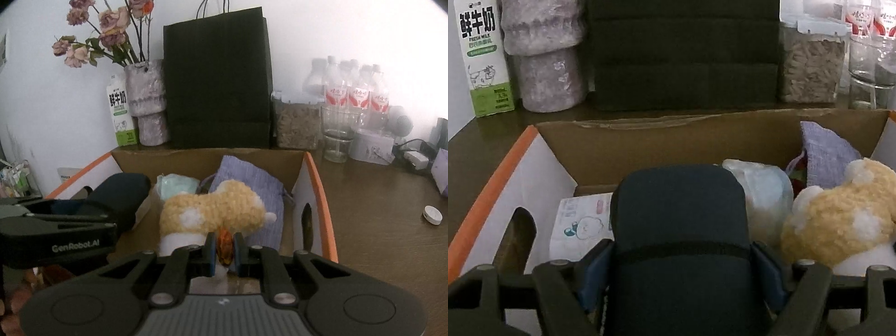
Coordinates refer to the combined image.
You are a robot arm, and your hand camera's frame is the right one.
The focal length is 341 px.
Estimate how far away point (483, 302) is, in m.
0.072
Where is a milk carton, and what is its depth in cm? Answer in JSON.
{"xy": [481, 44], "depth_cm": 43.5}
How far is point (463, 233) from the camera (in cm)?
14.9
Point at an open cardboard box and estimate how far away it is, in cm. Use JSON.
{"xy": [481, 204], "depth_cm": 17.2}
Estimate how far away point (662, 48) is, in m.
0.438
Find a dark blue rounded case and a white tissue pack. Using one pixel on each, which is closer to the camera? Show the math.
Dark blue rounded case: pixel (680, 214), depth ≈ 15.4 cm
White tissue pack: pixel (582, 227), depth ≈ 19.7 cm
Compare the depths: 15.4 < 19.7
Closer to the camera: dark blue rounded case
